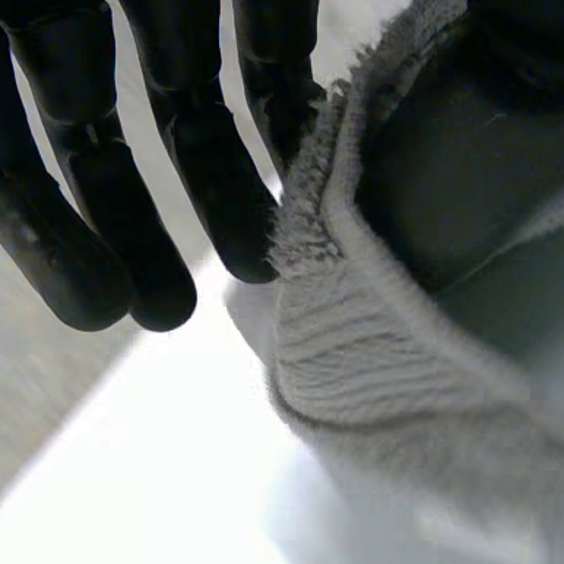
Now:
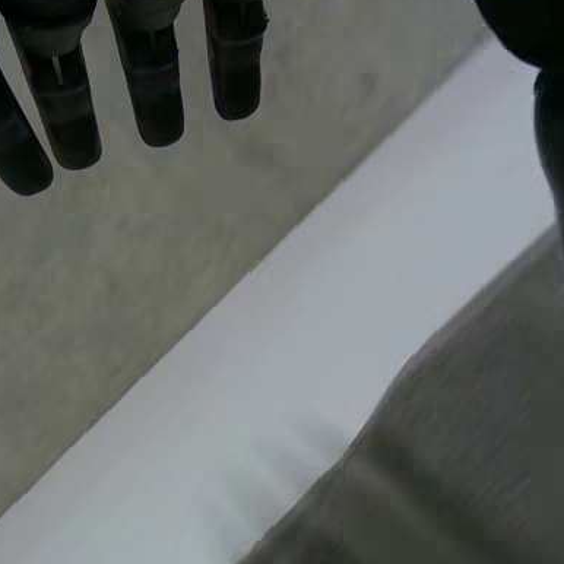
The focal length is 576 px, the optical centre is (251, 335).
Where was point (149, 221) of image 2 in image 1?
hidden
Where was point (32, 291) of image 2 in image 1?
out of view
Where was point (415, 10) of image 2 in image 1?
out of view
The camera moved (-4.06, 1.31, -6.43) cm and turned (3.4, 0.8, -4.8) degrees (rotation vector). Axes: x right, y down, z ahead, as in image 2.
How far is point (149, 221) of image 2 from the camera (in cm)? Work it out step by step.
Match in image 1: hidden, so can't triangulate
Depth: about 66.8 cm
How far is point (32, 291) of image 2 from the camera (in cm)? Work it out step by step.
Match in image 1: out of view, so can't triangulate
Depth: about 63.4 cm
